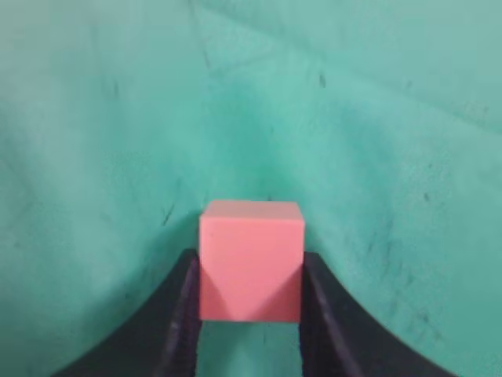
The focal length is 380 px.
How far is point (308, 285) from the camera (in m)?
0.098
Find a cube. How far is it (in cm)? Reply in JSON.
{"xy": [252, 239], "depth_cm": 10.9}
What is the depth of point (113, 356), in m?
0.065
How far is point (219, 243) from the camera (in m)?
0.110
